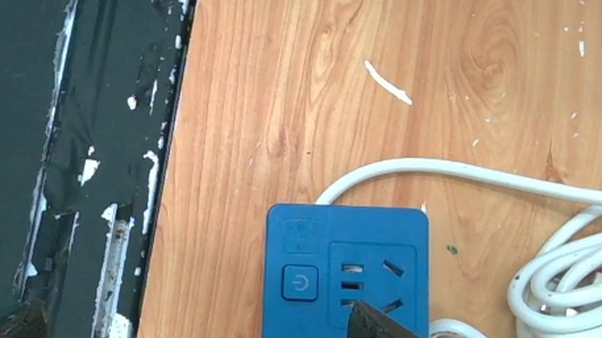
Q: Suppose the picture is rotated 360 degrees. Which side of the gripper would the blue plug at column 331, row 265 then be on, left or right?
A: right
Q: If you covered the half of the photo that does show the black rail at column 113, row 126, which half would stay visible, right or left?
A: right
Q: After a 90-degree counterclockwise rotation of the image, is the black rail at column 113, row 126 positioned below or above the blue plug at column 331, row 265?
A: below
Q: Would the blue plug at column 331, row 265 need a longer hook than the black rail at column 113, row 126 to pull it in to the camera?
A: no
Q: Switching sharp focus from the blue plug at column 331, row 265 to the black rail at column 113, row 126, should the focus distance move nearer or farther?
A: farther
